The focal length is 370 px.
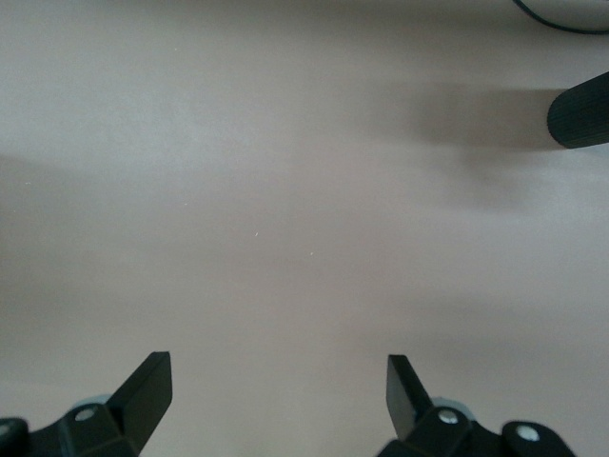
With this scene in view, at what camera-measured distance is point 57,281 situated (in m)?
0.647

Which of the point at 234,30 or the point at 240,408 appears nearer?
the point at 234,30

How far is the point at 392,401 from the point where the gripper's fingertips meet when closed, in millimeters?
50

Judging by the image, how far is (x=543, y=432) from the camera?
0.094 m

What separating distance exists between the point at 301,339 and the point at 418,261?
9.50 inches

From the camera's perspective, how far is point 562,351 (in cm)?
62.4

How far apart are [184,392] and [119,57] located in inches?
23.21

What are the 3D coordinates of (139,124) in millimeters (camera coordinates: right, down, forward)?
(-282, -178, 616)

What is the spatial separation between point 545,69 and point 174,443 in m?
0.904

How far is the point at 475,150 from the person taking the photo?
59.9 centimetres

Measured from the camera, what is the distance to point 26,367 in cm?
66.5

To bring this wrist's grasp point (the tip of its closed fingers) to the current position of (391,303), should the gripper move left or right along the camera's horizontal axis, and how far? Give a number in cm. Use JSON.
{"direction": "right", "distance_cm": 15.5}

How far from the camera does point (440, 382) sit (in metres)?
0.638

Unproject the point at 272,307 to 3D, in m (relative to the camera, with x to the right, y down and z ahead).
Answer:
(-0.059, 0.133, 0.637)

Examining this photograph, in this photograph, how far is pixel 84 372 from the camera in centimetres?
66.2

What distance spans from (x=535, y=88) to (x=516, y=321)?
0.386 m

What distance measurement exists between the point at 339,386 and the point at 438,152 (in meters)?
0.433

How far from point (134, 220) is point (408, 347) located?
52.2 cm

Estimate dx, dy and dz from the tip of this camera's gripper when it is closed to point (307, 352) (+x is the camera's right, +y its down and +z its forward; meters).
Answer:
(0.012, 0.155, 0.479)

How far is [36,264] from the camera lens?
64.6 cm

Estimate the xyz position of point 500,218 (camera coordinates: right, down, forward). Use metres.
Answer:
(0.321, -0.019, 0.608)

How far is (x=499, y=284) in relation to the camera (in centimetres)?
61.8

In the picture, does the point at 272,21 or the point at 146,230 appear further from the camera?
the point at 146,230

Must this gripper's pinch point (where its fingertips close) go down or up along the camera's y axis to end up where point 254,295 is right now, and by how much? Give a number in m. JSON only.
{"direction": "down", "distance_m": 0.053}
